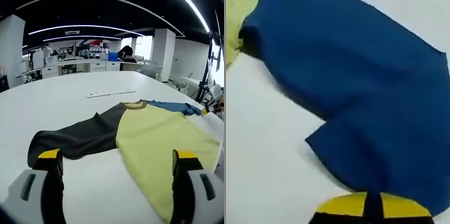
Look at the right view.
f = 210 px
The depth at the spot at [427, 220] is 7.7 cm.
The range from the camera to the blue sleeve located at [359, 79] is 15.9 cm.
In camera coordinates, the spot at [267, 74] has a depth of 17.3 cm.
